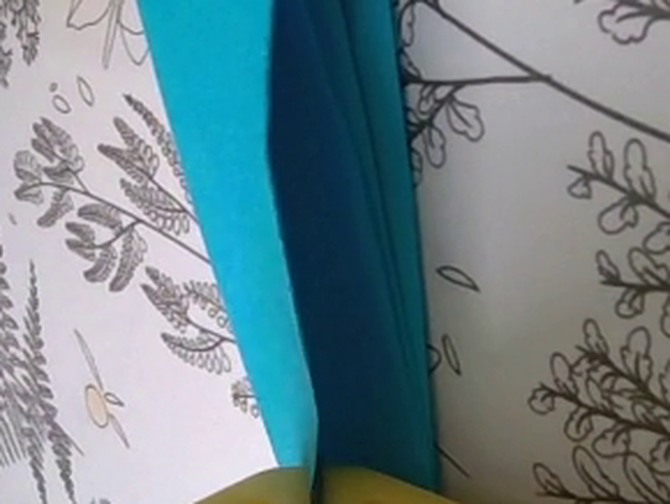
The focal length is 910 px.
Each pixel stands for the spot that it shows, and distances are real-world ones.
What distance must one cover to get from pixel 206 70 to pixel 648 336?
5.6cm

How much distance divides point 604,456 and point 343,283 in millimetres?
27

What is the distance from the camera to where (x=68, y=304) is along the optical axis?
0.161 m

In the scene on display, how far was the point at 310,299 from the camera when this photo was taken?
0.089 metres

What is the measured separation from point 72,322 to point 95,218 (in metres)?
0.027

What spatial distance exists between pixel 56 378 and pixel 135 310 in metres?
0.045

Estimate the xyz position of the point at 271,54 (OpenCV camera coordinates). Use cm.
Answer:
(-0.6, -1.9, 8.5)

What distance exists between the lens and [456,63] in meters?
0.077

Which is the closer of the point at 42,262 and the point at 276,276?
the point at 276,276

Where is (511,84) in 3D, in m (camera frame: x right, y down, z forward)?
(0.014, -0.014, 0.074)

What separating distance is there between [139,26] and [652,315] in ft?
0.258

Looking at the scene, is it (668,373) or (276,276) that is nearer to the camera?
(668,373)

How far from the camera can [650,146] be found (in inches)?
2.58

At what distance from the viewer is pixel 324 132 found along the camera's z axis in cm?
8.3

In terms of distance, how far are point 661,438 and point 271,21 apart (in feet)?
0.161

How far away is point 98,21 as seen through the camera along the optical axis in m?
0.127

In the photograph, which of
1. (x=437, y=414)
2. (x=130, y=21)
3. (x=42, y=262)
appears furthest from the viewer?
(x=42, y=262)

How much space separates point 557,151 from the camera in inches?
2.82

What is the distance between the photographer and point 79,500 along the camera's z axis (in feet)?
0.592

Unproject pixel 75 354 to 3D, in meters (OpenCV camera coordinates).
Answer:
(-0.047, 0.018, 0.165)

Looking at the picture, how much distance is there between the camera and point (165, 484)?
14.6 centimetres

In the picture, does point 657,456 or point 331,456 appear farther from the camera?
point 331,456

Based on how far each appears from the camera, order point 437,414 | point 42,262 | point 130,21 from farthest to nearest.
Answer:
point 42,262, point 130,21, point 437,414
